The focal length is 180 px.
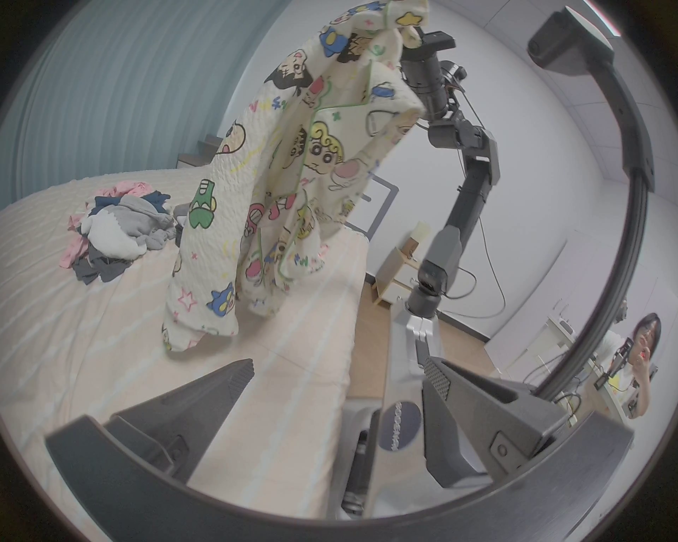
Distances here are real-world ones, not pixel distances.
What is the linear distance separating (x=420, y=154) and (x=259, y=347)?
1.494 metres

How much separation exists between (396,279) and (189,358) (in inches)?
52.61

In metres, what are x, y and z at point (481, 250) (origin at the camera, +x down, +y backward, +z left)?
(-0.180, -1.376, -1.276)

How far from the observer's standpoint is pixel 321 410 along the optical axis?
0.275 meters

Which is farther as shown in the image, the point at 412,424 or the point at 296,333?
the point at 296,333

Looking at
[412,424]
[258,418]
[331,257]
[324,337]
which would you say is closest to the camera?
[412,424]

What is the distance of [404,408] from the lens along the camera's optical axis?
0.217m

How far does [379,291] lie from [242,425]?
1.363 m

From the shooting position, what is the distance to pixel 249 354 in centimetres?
29.9

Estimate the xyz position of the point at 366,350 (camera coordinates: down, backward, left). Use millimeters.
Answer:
(480, -1030, -161)

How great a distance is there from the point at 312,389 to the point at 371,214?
1303 millimetres

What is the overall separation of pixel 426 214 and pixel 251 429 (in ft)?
5.055

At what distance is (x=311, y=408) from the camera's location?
0.270 m

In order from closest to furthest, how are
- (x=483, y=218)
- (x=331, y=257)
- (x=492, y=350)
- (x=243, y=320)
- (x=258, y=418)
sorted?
(x=258, y=418)
(x=243, y=320)
(x=331, y=257)
(x=483, y=218)
(x=492, y=350)

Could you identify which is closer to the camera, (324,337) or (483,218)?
(324,337)

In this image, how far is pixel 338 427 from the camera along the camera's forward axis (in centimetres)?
27.6

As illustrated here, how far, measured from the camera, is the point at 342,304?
22.21 inches

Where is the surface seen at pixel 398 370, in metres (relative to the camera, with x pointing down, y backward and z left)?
(0.190, -0.310, -0.112)

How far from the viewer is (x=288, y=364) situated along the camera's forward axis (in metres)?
0.321

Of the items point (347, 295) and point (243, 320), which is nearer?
point (243, 320)

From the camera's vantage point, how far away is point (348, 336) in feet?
1.535

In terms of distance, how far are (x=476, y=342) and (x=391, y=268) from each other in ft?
5.060

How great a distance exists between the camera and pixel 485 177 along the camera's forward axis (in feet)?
1.093
